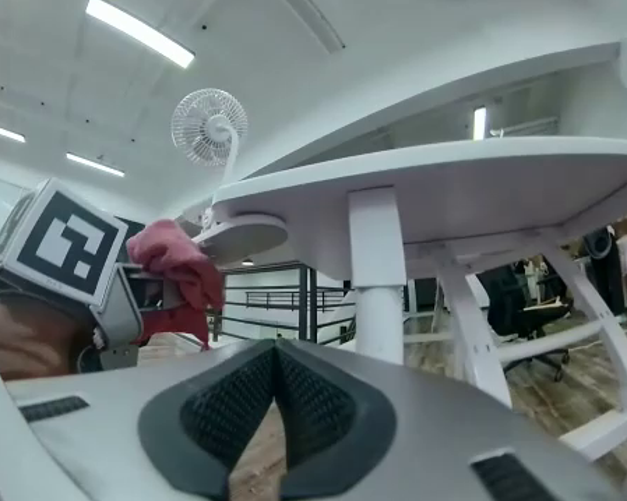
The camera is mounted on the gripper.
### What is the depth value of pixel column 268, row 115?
Approx. 2.40 m.

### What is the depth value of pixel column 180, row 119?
Approx. 0.27 m.

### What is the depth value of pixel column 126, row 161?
Approx. 3.50 m.

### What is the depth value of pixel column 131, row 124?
Approx. 2.63 m.

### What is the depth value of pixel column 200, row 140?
Approx. 0.30 m.

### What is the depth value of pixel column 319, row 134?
Approx. 1.88 m.

